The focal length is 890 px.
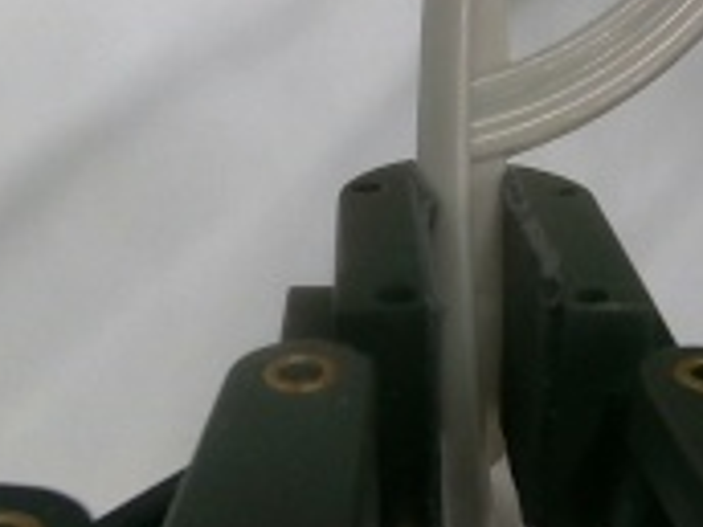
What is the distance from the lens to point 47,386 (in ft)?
0.647

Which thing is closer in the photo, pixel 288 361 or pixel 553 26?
pixel 288 361

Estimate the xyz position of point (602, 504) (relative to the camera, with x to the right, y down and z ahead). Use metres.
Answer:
(0.024, 0.023, 0.081)

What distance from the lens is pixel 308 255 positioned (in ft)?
0.732

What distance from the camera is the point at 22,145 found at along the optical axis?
0.218 metres

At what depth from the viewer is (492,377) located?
0.320 ft

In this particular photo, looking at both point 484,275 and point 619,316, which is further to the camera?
point 484,275

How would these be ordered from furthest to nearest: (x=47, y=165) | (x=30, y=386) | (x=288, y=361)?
(x=47, y=165) → (x=30, y=386) → (x=288, y=361)

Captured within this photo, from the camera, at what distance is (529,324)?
8.7cm

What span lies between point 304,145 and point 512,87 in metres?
0.132

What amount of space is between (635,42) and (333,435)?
0.070 meters

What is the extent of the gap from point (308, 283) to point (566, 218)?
0.129 metres

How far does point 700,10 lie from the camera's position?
11.4cm

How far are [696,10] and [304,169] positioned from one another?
0.131 meters

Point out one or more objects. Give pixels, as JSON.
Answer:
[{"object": "white hanger", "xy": [472, 145]}]

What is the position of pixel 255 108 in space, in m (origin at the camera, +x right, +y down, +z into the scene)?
(-0.024, -0.040, 0.236)

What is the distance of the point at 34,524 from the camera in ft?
0.202

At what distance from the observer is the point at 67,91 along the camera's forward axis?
226 millimetres
